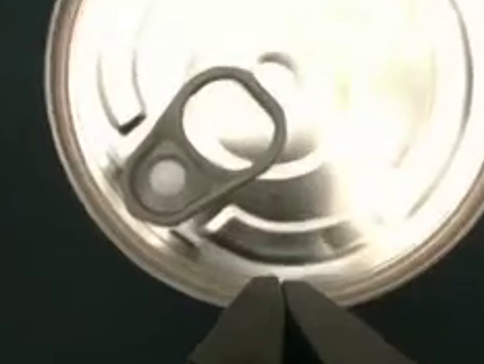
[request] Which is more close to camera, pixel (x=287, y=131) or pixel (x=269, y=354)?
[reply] pixel (x=269, y=354)
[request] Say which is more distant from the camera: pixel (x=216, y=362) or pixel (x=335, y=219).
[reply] pixel (x=335, y=219)
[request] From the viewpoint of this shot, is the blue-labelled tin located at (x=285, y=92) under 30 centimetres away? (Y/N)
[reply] Y
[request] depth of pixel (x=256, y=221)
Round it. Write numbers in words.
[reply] fourteen centimetres
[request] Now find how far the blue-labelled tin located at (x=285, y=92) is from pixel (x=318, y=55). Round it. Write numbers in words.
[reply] one centimetre
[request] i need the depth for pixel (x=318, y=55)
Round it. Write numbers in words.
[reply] fourteen centimetres
